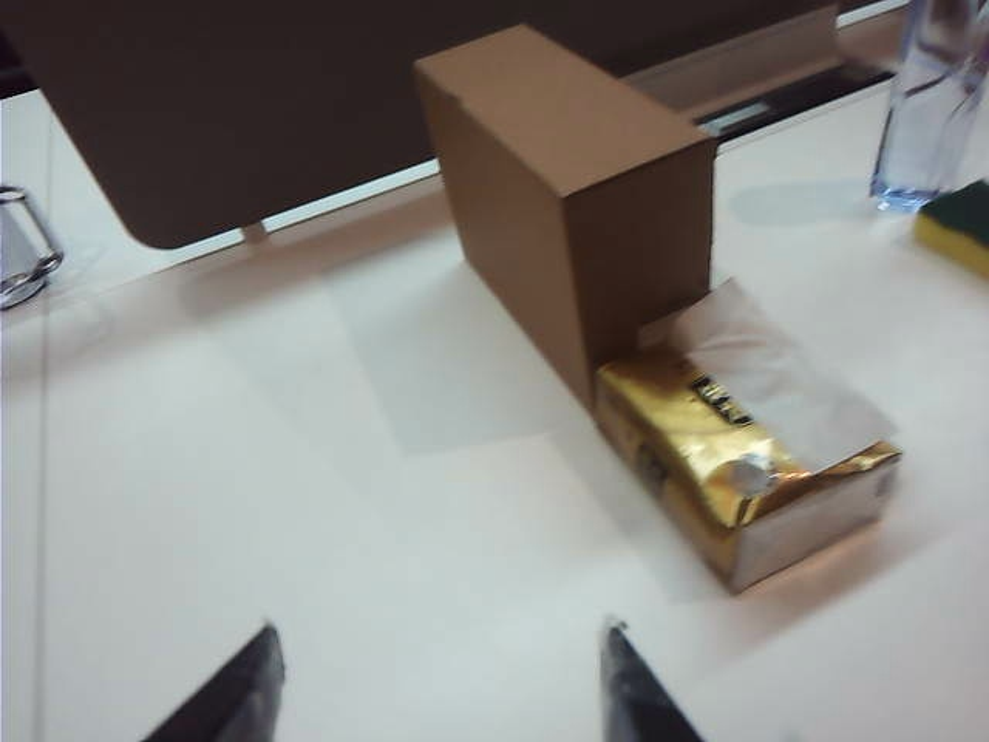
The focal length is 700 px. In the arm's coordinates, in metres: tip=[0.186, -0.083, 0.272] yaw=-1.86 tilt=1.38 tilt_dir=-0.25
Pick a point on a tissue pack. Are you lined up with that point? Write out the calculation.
Tissue pack: at (757, 510)
Going straight down, the gripper lands: below the picture
Offset right in the picture ≈ 0.089 m
Offset up in the picture ≈ 0.166 m
Picture right, in the arm's axes = (cos(yaw), sin(yaw)) = (cos(-1.86), sin(-1.86)) = (-0.285, -0.958)
Picture up, in the arm's axes = (-sin(yaw), cos(yaw)) = (0.958, -0.285)
Move = offset right × picture right + offset up × picture up = 0.089 × (-0.285, -0.958) + 0.166 × (0.958, -0.285) = (0.134, -0.133) m
Target = tip + move = (0.186, -0.083) + (0.134, -0.133) = (0.320, -0.216) m
Distance to move = √(0.134² + (-0.133)²) = 0.189 m
Lined up (within 0.02 m)? 0.189 ≥ 0.02, so no
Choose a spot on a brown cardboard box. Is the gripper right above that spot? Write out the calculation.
Brown cardboard box: at (578, 184)
Going straight down, the gripper lands: below the picture
Offset right in the picture ≈ 0.028 m
Offset up in the picture ≈ 0.275 m
Picture right, in the arm's axes = (cos(yaw), sin(yaw)) = (cos(-1.86), sin(-1.86)) = (-0.285, -0.958)
Picture up, in the arm's axes = (-sin(yaw), cos(yaw)) = (0.958, -0.285)
Move = offset right × picture right + offset up × picture up = 0.028 × (-0.285, -0.958) + 0.275 × (0.958, -0.285) = (0.255, -0.105) m
Target = tip + move = (0.186, -0.083) + (0.255, -0.105) = (0.441, -0.188) m
Distance to move = √(0.255² + (-0.105)²) = 0.276 m
Lined up (within 0.02 m)? 0.276 ≥ 0.02, so no
